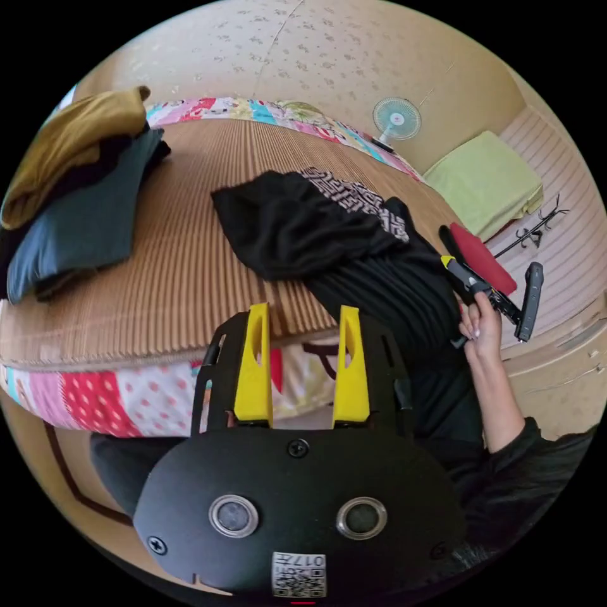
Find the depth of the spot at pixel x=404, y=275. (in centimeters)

Around 32.8 centimeters.

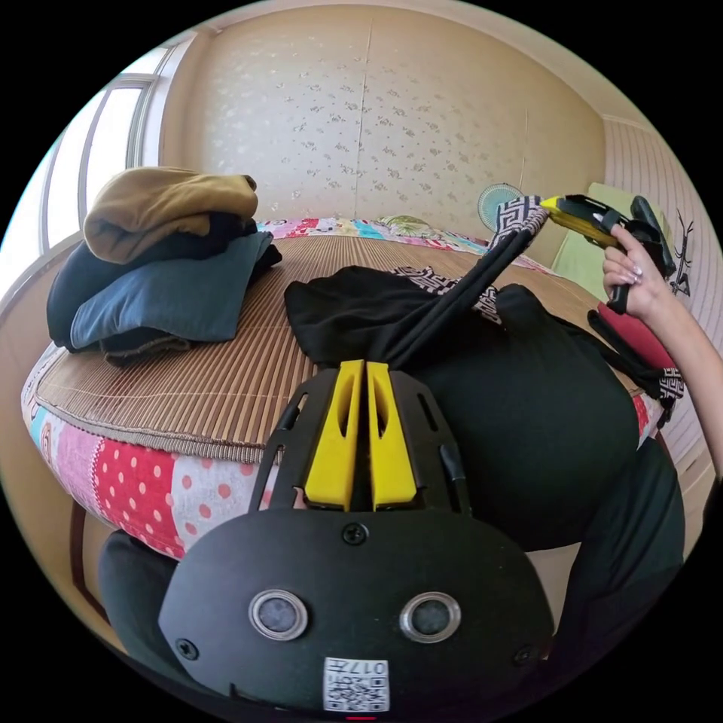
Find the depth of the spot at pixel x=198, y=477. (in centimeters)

Around 11.6 centimeters.

